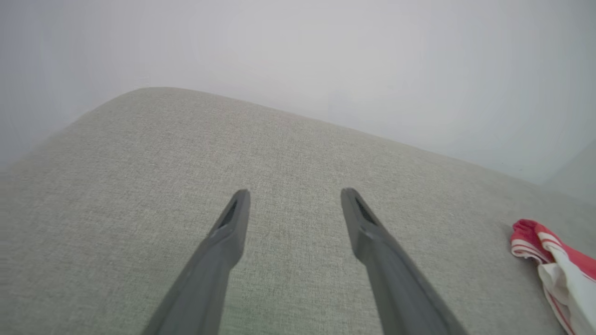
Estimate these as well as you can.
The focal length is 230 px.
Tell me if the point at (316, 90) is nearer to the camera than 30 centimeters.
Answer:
No
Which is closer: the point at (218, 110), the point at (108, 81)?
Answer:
The point at (218, 110), by the look of it.
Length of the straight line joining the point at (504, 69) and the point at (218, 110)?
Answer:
Close to 54 centimeters.
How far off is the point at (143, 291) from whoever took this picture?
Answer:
14 centimeters or so.
